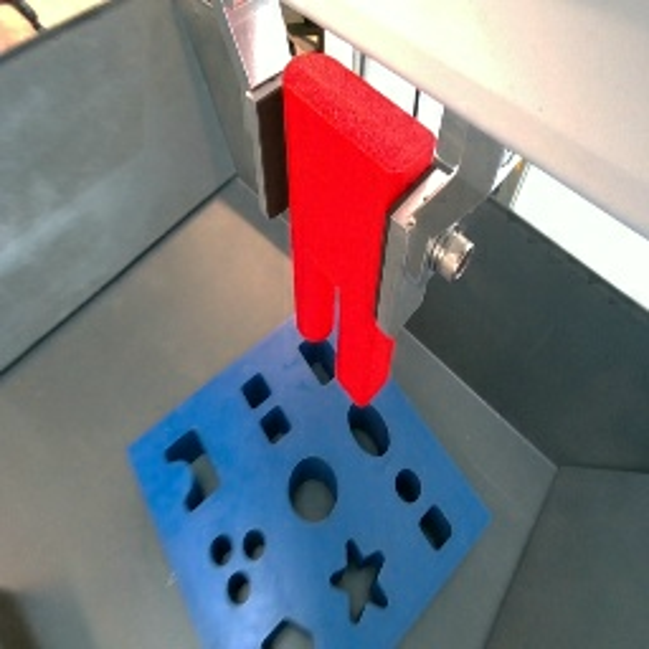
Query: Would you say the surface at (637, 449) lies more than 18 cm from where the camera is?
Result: yes
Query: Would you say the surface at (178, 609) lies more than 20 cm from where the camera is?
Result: yes
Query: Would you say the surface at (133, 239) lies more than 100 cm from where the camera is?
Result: no
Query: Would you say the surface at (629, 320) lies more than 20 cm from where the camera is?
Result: yes
